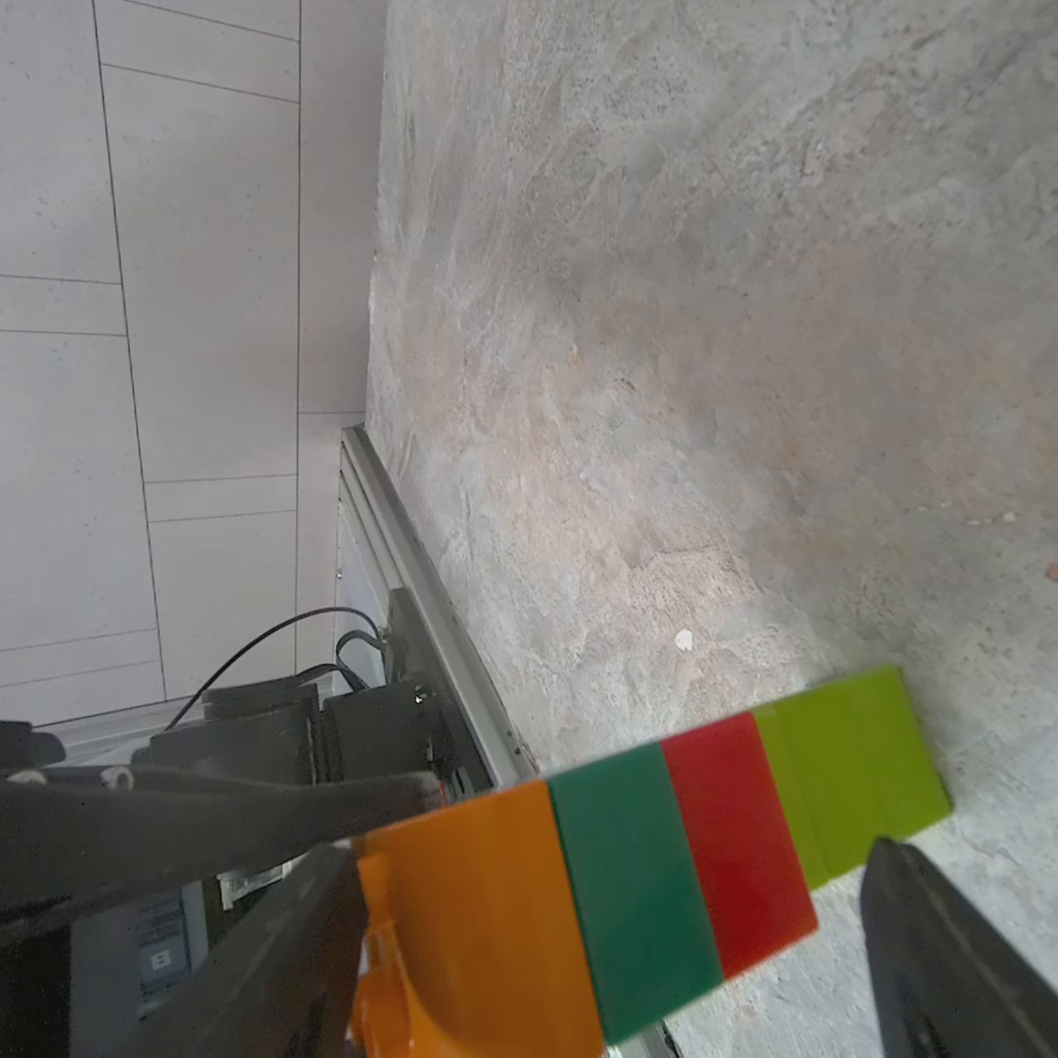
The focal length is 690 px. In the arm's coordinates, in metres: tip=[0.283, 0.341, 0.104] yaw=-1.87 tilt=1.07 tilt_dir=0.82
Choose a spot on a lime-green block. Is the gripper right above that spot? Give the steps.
Lime-green block: pixel (860, 785)
Where the gripper would land: (992, 725)
Gap right in the image ≈ -0.010 m
Gap up in the image ≈ -0.009 m
Image right, in the arm's axes = (cos(yaw), sin(yaw)) = (cos(-1.87), sin(-1.87)) = (-0.295, -0.956)
Image up, in the arm's axes = (-sin(yaw), cos(yaw)) = (0.956, -0.295)
Move = gap right × image right + gap up × image up = -0.010 × (-0.295, -0.956) + (-0.009) × (0.956, -0.295) = (-0.006, 0.012) m
New position = tip + move = (0.283, 0.341) + (-0.006, 0.012) = (0.277, 0.353) m
Distance to move = √((-0.006)² + 0.012²) = 0.013 m
Lined up (within 0.02 m)? 0.013 < 0.02, so yes
